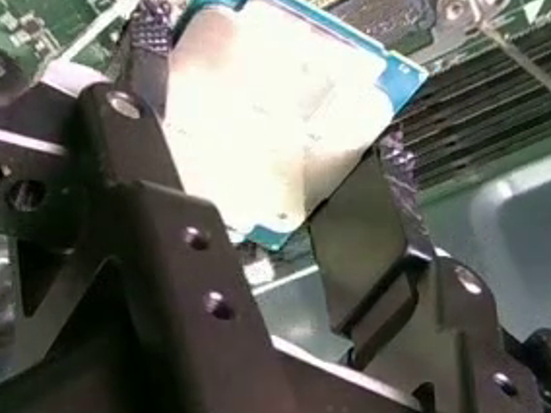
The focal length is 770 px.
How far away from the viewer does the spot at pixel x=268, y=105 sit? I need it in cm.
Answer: 14.3
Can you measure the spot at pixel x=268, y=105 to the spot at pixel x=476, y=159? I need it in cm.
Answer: 14.0
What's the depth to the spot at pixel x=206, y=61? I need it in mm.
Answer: 136
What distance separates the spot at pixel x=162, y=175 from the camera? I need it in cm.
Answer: 9.8
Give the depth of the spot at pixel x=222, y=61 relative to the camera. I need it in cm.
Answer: 13.6
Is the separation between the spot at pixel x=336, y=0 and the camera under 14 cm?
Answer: Nope
